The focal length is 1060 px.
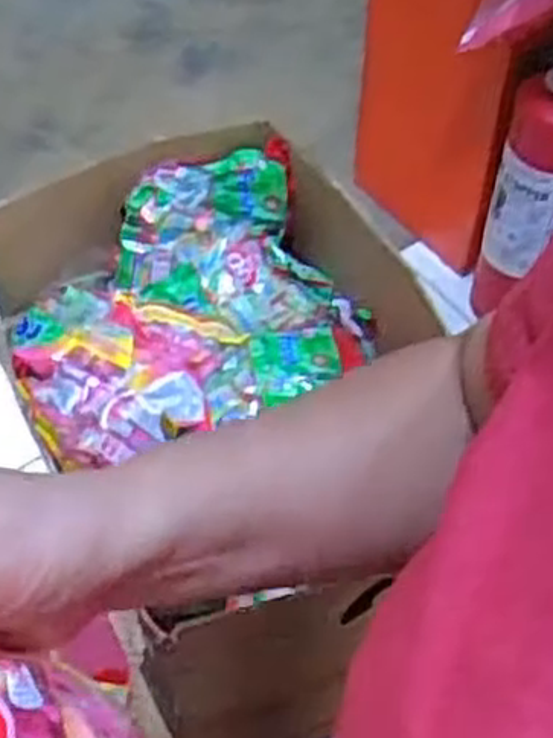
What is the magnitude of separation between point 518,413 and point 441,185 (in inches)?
67.73

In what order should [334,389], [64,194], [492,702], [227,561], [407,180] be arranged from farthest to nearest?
[407,180] → [64,194] → [334,389] → [227,561] → [492,702]

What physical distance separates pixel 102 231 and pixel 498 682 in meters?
0.803

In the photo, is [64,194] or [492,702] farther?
[64,194]

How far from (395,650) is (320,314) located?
0.681m

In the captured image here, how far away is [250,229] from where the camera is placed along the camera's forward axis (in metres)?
1.003

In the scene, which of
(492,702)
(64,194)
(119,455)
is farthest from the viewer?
(64,194)

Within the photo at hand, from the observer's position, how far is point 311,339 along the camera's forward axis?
95.3cm

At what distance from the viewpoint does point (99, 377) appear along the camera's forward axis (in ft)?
2.845

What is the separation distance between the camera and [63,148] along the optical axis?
2.110 metres

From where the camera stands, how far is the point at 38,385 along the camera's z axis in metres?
0.876

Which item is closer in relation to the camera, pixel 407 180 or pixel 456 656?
pixel 456 656

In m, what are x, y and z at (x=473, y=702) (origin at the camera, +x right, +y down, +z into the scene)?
(0.052, 0.089, 0.279)

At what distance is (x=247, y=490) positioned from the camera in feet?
1.231

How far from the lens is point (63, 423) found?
2.793ft

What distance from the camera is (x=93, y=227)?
100.6 centimetres

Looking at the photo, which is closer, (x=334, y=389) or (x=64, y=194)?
(x=334, y=389)

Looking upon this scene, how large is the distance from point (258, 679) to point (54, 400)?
0.278 meters

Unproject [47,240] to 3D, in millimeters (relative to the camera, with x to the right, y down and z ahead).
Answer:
(-213, -119, 990)

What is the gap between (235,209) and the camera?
3.278 feet

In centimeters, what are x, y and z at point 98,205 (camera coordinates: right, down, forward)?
(-16.6, -15.1, 99.0)

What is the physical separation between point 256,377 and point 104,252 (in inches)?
8.70

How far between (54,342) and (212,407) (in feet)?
0.535
